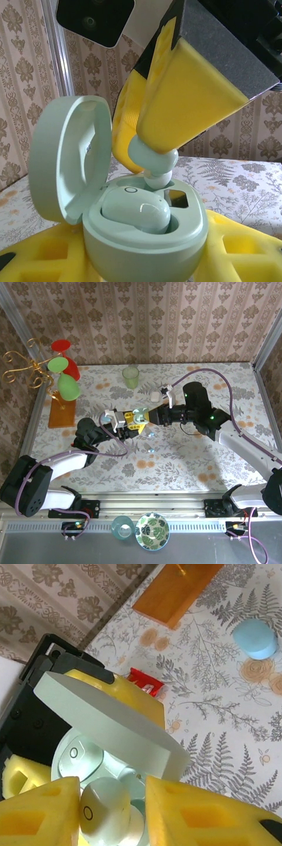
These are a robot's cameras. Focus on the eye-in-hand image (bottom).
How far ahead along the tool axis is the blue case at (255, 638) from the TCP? Roughly 28.1 centimeters.
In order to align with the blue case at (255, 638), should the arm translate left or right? Right.
